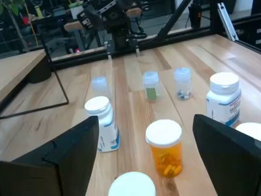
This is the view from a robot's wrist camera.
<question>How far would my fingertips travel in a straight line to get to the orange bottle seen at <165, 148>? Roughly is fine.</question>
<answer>approx. 0.13 m</answer>
